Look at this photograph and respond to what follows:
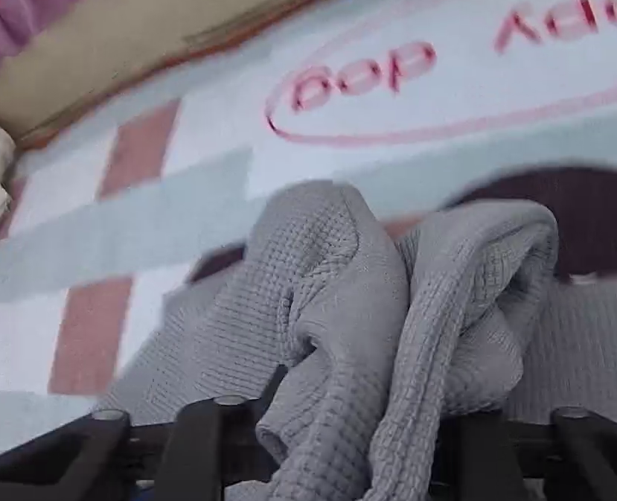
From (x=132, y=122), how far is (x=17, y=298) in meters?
0.151

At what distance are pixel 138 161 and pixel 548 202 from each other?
10.01 inches

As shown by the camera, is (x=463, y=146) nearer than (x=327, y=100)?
Yes

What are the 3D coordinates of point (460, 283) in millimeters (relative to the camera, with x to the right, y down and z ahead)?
(27, 6, 99)

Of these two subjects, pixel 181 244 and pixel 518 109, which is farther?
pixel 181 244

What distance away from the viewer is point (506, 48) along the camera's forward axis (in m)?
0.218

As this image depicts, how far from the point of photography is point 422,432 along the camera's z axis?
0.272 feet

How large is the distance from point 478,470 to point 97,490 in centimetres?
5.4

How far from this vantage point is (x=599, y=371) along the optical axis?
0.142 metres

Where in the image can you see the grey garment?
(388,301)

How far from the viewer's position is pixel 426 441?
8.2 cm

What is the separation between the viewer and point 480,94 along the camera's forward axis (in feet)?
0.707

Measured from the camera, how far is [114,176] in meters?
0.353

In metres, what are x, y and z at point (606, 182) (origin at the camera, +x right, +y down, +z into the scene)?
(0.100, -0.023, 0.168)

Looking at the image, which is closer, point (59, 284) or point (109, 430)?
point (109, 430)

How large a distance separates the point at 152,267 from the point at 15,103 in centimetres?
28.0

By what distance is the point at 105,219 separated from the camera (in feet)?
1.100

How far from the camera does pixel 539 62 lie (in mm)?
205
